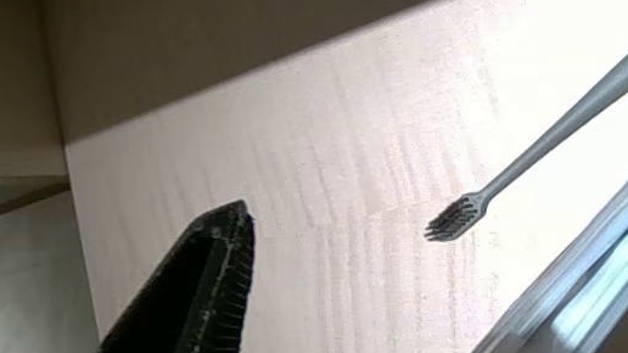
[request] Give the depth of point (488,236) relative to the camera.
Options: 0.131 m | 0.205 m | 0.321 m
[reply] 0.321 m
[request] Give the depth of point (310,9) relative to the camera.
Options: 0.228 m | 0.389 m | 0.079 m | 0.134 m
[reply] 0.389 m
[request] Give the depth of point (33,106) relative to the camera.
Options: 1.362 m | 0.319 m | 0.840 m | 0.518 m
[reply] 0.518 m
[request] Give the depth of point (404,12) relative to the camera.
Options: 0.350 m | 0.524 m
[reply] 0.350 m
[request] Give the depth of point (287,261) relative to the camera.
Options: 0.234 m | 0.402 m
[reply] 0.402 m
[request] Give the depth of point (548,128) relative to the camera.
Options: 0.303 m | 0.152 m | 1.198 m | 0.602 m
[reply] 0.303 m
